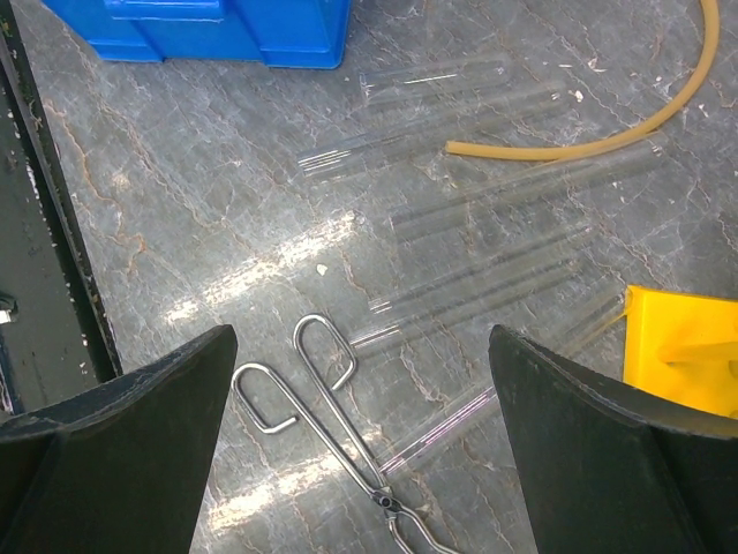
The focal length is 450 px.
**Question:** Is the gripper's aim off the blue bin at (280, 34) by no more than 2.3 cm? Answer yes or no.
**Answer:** no

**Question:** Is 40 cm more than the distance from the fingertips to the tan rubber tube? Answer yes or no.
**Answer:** yes

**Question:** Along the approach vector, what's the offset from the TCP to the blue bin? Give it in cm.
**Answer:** 22.5 cm

